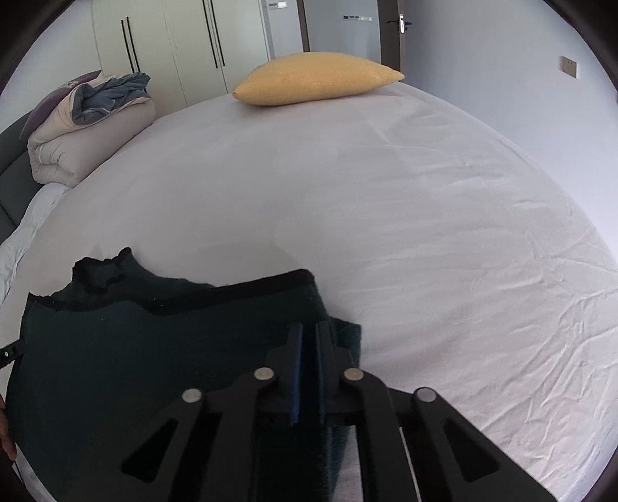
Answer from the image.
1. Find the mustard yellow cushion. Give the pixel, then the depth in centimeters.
(317, 78), 44cm
